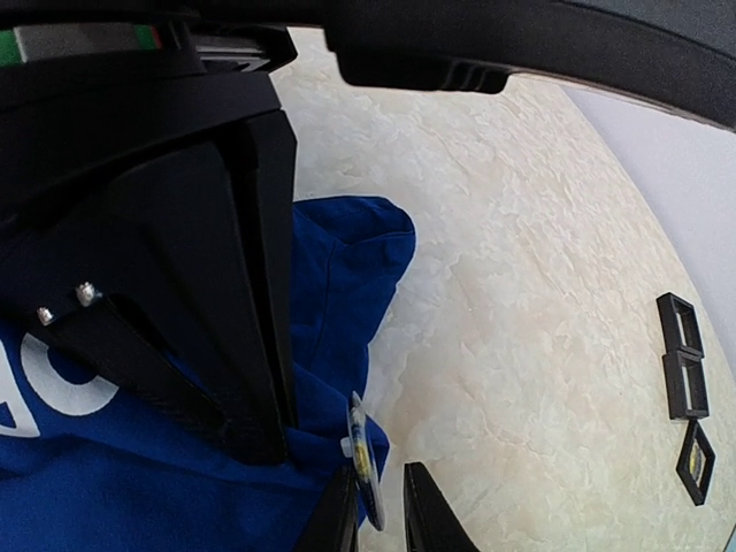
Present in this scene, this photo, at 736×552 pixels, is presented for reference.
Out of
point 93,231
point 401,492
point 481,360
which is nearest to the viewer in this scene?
point 93,231

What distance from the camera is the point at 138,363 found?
2.85 inches

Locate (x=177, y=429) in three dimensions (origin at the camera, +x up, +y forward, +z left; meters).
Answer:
(-0.040, 0.090, 0.051)

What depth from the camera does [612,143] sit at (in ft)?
1.628

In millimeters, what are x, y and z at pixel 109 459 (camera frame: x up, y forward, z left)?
(-49, 81, 70)

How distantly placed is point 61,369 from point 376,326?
0.156 meters

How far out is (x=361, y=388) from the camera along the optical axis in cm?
19.8

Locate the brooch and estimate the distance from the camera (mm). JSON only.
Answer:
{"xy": [363, 453], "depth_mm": 90}

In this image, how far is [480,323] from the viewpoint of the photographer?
0.825ft

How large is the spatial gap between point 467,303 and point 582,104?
1.545 ft

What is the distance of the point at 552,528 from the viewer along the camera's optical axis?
20.3cm

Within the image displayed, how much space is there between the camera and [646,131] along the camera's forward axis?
0.444 m

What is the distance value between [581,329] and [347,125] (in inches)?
9.79

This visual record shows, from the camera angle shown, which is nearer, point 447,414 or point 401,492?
point 401,492

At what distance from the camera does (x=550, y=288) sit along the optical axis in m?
0.294

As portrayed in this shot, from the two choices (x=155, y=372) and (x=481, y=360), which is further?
(x=481, y=360)

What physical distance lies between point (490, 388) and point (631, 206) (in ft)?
1.232

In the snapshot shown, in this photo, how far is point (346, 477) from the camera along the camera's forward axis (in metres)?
0.087
